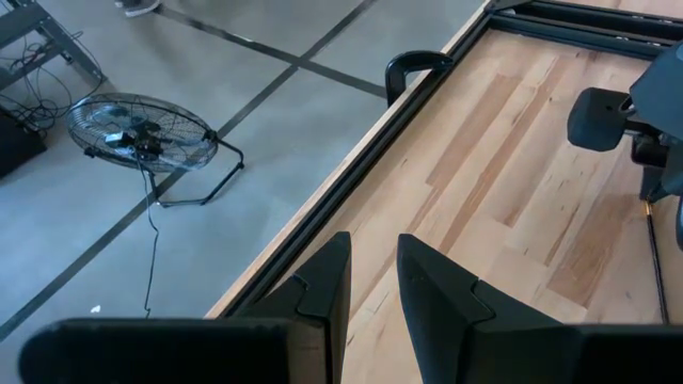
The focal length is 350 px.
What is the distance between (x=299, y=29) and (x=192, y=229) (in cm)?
153.8

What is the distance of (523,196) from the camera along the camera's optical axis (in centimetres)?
39.5

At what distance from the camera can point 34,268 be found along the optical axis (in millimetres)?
1617

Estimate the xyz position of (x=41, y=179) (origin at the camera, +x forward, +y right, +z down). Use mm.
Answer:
(1982, -1756, -87)

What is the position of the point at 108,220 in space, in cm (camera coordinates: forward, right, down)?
(169.8, -116.7, 12.7)

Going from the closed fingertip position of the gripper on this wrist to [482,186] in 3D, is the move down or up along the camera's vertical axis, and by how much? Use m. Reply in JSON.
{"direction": "up", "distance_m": 0.029}

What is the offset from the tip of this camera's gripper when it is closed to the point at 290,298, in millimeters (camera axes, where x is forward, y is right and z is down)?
(-44, -20, 1)

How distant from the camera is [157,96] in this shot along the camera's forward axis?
2.21 meters

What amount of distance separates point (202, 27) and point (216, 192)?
5.425 feet

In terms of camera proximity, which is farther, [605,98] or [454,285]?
[605,98]

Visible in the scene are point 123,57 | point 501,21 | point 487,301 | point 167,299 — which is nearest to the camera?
point 487,301

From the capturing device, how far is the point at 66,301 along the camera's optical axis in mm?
1476

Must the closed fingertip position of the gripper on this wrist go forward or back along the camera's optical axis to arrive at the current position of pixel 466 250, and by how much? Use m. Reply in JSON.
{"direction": "forward", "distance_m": 0.265}

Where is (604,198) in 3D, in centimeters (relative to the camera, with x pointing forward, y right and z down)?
(37.5, 28.6, 0.5)

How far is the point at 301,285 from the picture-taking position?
2.77 inches

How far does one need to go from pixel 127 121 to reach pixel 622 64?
57.69 inches

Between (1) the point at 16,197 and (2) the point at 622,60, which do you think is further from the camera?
(1) the point at 16,197

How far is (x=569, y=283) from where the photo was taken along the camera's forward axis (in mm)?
335

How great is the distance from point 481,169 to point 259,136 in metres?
1.54

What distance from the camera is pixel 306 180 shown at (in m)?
1.58

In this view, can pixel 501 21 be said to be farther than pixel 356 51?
No

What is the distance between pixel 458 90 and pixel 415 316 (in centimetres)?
48.6

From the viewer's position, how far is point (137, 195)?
175.3 centimetres

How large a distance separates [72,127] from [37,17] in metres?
1.46

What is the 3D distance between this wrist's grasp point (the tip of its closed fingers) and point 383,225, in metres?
0.30

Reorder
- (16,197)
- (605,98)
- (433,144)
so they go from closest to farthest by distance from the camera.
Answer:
(605,98)
(433,144)
(16,197)

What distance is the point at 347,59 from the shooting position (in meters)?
2.03
